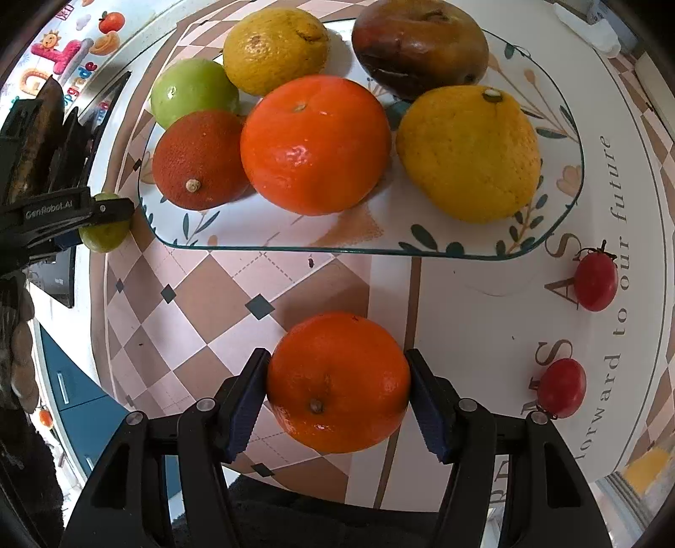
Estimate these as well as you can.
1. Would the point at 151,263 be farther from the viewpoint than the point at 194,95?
yes
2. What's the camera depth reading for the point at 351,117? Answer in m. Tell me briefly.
I'd say 0.076 metres.
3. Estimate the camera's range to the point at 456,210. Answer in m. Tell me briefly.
That's 0.082 metres.
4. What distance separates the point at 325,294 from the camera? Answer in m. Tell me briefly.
It's roughly 0.135 metres from the lens.
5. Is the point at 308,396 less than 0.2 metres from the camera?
yes
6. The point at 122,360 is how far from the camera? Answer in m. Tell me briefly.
I'd estimate 0.189 metres.
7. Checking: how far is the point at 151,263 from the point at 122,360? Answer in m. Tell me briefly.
The distance is about 0.116 metres.
